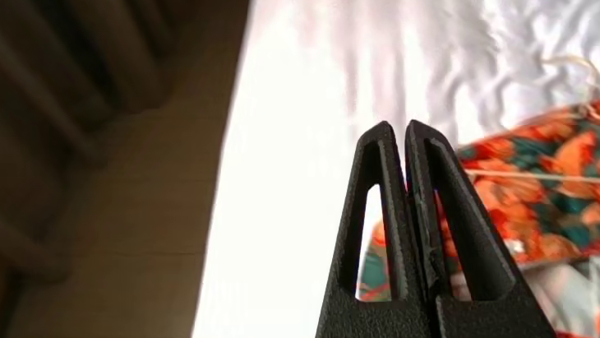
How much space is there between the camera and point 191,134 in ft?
5.16

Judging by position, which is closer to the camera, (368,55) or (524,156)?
(524,156)

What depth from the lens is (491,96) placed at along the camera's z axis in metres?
0.68

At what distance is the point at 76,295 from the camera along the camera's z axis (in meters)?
1.32

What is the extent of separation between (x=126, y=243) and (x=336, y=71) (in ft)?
2.93

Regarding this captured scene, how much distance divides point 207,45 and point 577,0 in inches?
46.08

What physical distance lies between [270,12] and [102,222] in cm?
89.3

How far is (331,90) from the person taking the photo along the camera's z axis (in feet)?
2.35

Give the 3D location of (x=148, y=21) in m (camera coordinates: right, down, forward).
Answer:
(-0.417, -0.407, 1.523)

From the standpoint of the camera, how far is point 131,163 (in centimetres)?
156.6

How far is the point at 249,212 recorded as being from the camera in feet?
2.08

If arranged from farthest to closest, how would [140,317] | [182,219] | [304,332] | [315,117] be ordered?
1. [182,219]
2. [140,317]
3. [315,117]
4. [304,332]

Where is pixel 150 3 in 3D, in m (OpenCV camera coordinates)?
(-0.404, -0.451, 1.499)

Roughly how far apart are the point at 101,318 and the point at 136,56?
628 mm

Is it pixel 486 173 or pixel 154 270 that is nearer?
pixel 486 173

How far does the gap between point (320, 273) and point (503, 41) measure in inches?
16.49

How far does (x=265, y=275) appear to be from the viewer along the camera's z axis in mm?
591

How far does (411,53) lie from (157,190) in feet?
3.17

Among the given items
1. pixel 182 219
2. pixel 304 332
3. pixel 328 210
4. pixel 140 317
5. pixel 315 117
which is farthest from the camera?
pixel 182 219

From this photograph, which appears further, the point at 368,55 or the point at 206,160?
the point at 206,160

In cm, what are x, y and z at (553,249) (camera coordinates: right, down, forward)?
(25.8, 8.2, 52.0)

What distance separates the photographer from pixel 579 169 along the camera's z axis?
0.56m

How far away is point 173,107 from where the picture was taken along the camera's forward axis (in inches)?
63.68
